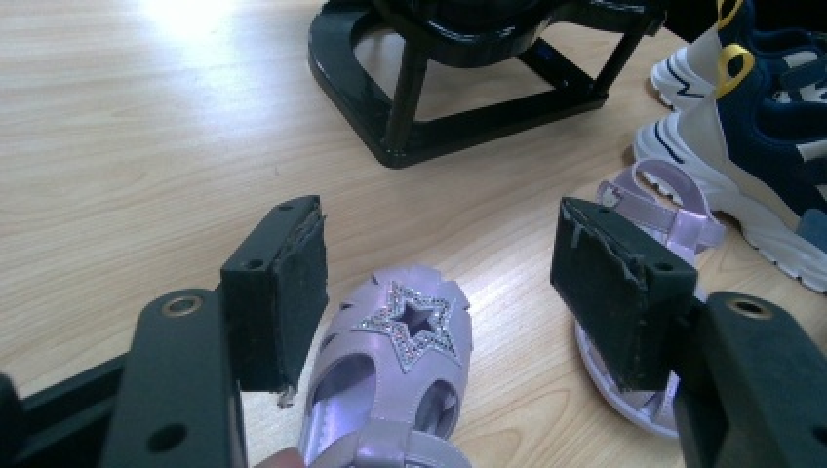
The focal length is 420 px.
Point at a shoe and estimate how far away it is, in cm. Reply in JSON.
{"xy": [389, 379], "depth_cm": 15.6}
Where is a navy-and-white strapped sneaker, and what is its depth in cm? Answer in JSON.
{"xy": [746, 141], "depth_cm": 30.6}
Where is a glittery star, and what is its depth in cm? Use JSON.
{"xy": [414, 314], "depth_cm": 18.4}
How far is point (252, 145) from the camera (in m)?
0.290
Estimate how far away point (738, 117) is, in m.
0.306
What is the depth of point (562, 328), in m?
0.254
